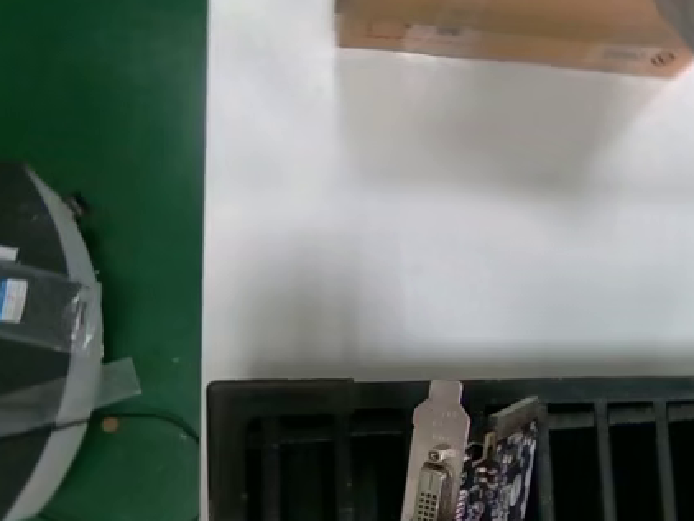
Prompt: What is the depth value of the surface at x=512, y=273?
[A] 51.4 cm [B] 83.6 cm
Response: A

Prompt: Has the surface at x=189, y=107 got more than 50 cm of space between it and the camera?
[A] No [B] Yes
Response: B

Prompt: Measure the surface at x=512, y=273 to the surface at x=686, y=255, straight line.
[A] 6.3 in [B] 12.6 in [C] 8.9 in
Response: A

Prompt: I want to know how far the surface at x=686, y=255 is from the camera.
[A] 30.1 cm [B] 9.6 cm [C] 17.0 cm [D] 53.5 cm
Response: D

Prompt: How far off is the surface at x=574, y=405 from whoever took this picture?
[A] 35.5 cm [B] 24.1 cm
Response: A

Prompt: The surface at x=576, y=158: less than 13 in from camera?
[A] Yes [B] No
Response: B

